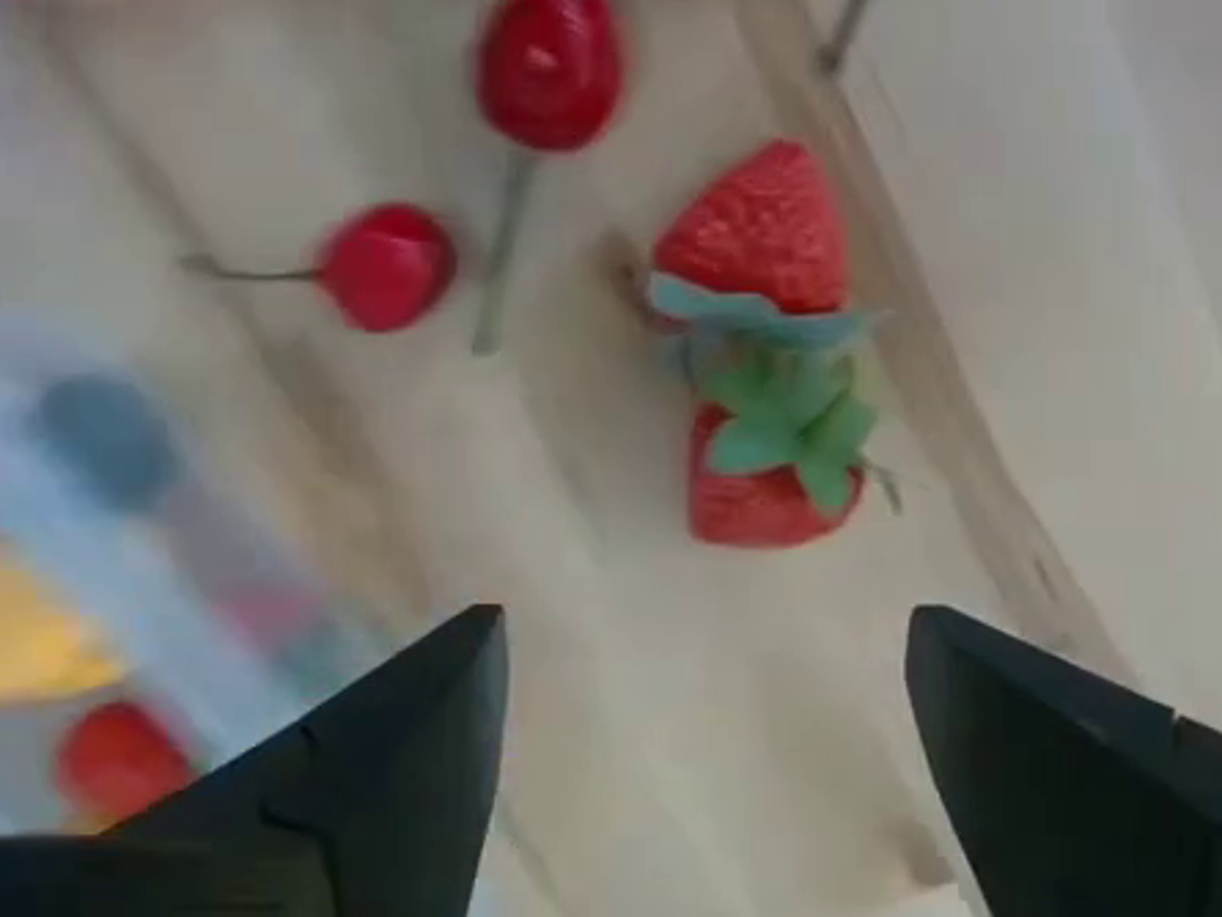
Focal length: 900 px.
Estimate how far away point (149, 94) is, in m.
0.165
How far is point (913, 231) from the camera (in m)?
0.164
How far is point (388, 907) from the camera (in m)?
0.067
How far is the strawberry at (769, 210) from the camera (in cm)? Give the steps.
Real span ≈ 2.7 cm
Edge pixels: (745, 291), (790, 141)
Span in pixels = √((790 - 745)² + (291 - 141)²) = 157 px
Distance = focal length · real span / span in pixels = 900 · 2.7 / 157 = 15.5 cm
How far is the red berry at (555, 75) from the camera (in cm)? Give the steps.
Real span ≈ 2.4 cm
Edge pixels: (479, 75), (621, 75)
Span in pixels = 621 - 479 = 142 px
Distance = focal length · real span / span in pixels = 900 · 2.4 / 142 = 15.2 cm
